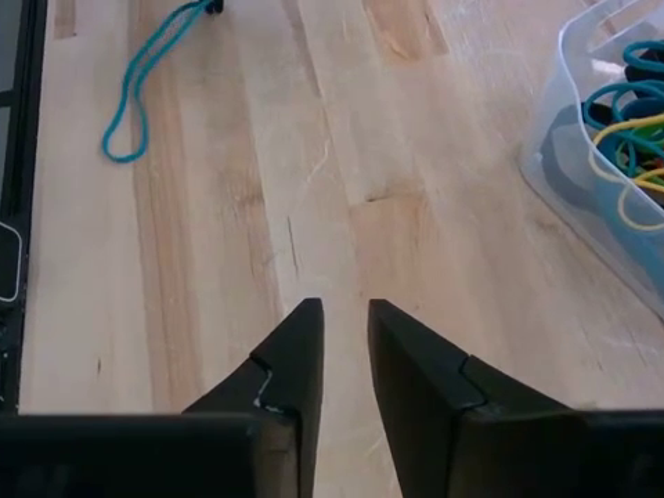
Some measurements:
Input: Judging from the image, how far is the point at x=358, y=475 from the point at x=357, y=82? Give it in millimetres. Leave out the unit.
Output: 223
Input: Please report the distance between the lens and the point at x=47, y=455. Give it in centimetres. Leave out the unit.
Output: 3.3
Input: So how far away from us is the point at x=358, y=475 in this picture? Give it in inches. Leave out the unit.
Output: 7.9
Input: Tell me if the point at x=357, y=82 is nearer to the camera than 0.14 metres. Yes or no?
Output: No
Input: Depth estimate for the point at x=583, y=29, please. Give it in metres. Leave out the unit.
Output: 0.198
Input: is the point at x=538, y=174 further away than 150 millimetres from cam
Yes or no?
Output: Yes
